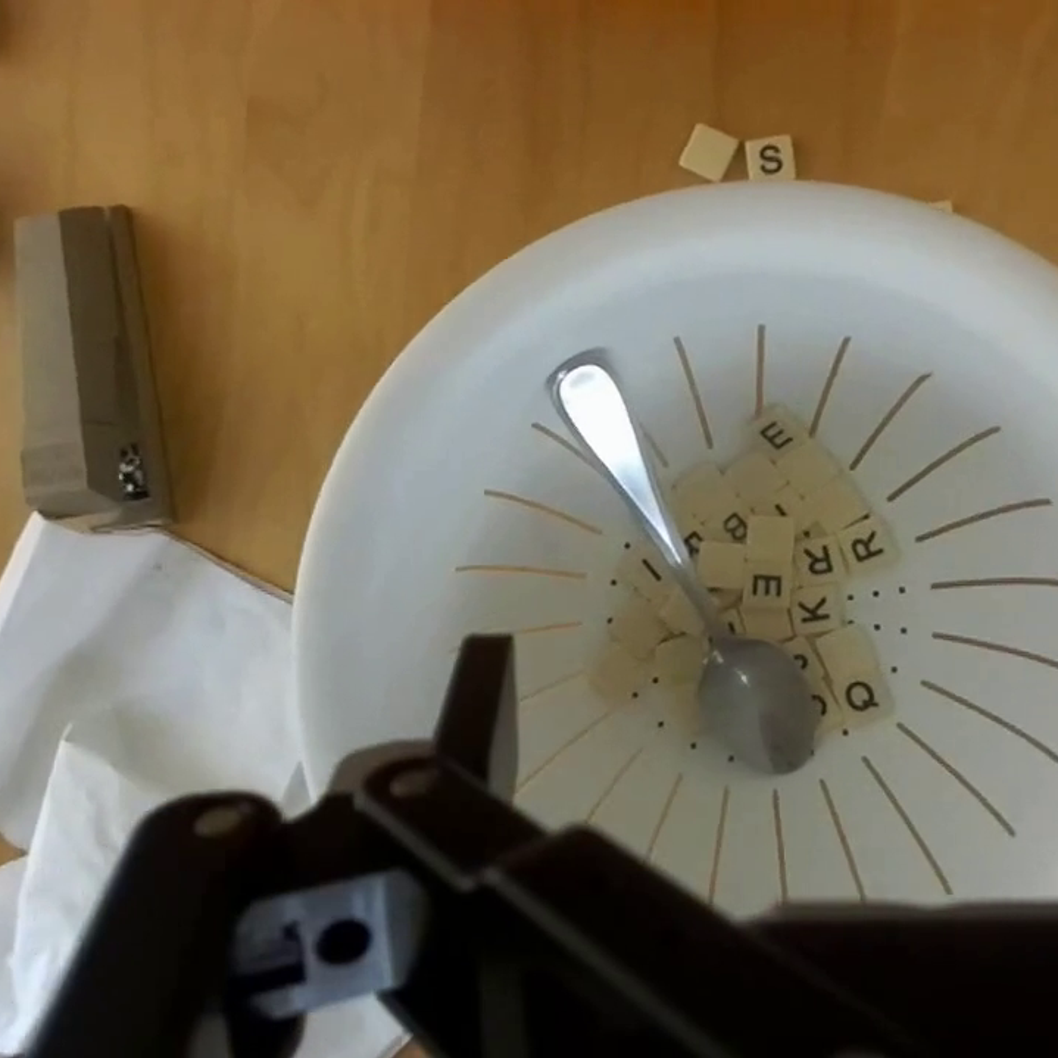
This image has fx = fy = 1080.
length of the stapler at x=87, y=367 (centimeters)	13.5
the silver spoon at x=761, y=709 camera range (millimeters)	412
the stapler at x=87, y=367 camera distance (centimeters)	44.5
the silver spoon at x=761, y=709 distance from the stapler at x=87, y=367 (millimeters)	307
